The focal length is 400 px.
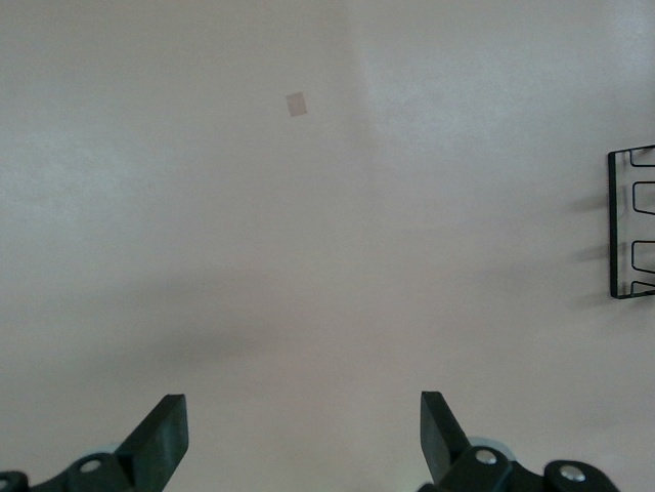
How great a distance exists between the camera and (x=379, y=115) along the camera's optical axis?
0.559 meters

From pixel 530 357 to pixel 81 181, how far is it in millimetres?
725

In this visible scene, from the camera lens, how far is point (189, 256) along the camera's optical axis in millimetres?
577

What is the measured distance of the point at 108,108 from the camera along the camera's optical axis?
0.539m

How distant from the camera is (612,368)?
640 mm

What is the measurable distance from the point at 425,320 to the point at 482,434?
22.3 cm

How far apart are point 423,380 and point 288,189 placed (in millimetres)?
364

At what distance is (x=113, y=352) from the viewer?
23.38 inches

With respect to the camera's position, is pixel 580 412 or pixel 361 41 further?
pixel 580 412

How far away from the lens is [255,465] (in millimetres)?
636

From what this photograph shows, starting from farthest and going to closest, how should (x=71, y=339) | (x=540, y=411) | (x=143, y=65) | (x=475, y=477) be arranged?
(x=540, y=411)
(x=71, y=339)
(x=143, y=65)
(x=475, y=477)

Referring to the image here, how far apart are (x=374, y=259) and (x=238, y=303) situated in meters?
0.212

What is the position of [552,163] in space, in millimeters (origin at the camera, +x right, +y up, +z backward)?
(327, 128, -582)

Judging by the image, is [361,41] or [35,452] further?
[35,452]

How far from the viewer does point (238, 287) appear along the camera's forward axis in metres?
0.588

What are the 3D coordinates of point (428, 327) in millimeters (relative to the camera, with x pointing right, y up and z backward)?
(151, -119, -613)

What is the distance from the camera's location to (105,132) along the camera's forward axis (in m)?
0.544

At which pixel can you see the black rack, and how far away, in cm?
(632, 224), 60.2 cm
